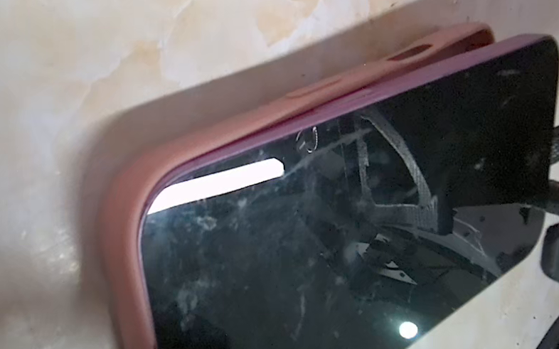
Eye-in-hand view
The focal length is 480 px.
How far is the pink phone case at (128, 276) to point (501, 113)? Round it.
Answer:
5 inches
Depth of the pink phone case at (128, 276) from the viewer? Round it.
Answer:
3 inches
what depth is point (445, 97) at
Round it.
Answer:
5 inches
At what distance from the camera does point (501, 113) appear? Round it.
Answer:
6 inches
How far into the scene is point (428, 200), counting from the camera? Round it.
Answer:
5 inches
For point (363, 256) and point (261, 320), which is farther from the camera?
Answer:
point (363, 256)
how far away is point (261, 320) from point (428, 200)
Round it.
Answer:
2 inches
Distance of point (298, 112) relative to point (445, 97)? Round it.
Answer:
2 inches
